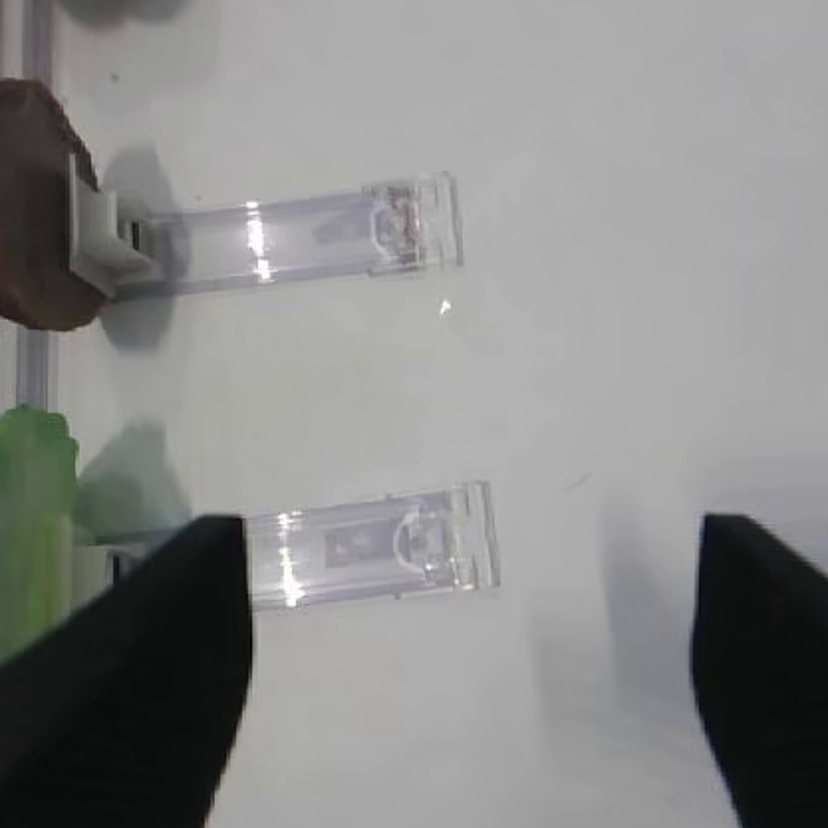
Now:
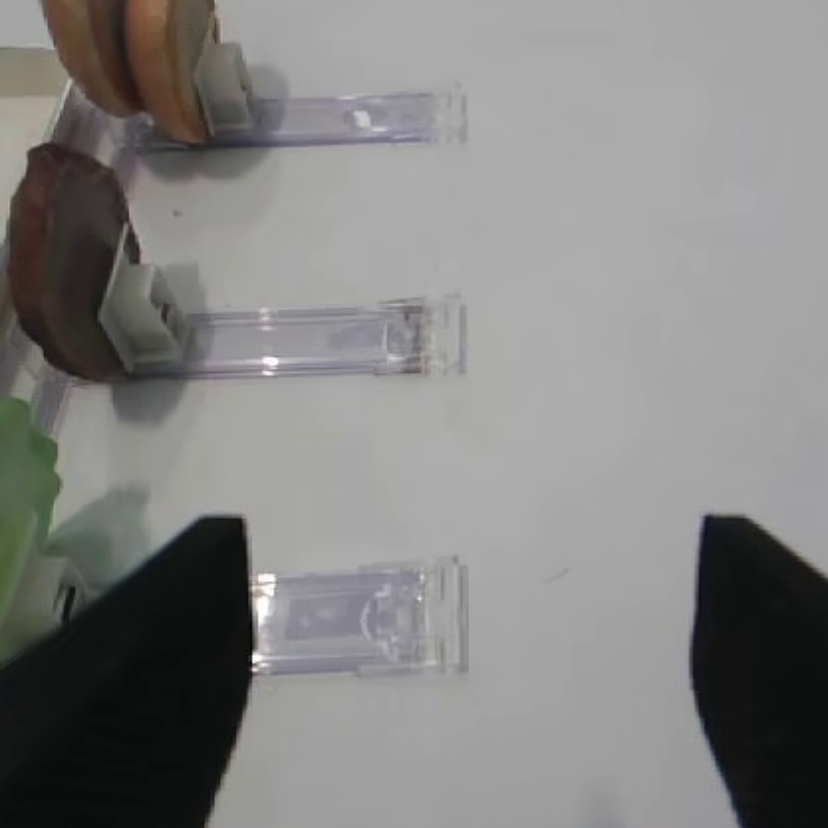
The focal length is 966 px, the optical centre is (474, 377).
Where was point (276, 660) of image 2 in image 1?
[316, 590]
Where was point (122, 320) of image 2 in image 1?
[93, 256]
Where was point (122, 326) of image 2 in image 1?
[94, 260]
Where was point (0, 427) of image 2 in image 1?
[9, 450]
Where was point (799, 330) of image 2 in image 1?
[815, 182]
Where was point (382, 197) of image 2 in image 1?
[345, 36]
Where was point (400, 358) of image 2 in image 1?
[394, 255]
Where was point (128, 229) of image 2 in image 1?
[75, 150]
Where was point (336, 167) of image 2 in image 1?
out of view
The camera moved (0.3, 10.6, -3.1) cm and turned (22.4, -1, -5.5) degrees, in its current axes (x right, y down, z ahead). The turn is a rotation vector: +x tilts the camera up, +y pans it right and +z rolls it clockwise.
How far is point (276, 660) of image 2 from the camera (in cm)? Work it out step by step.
Match in image 1: (316, 590)
Lens distortion: small
With the camera's turn undone = (316, 590) rotated by (-22.4, 1, 5.5) degrees = (262, 1027)
Disparity in y = 1027 − 660 = 367 px
Pixels from centre = 1027 − 377 = 650 px
Depth = (focal length × move down − pixels from centre × move ahead) / disparity = (966 × 10.6 − 650 × (-3.1)) / 367 = (10239.6 − (-2015)) / 367 = 12254.6 / 367 = 33.4 cm
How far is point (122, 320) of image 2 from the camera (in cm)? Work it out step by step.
Match in image 1: (93, 256)
Lens distortion: small
With the camera's turn undone = (93, 256) rotated by (-22.4, 1, 5.5) degrees = (100, 603)
Disparity in y = 603 − 320 = 283 px
Pixels from centre = 603 − 377 = 226 px
Depth = (focal length × move down − pixels from centre × move ahead) / disparity = (966 × 10.6 − 226 × (-3.1)) / 283 = (10239.6 − (-700.6)) / 283 = 10940.2 / 283 = 38.7 cm
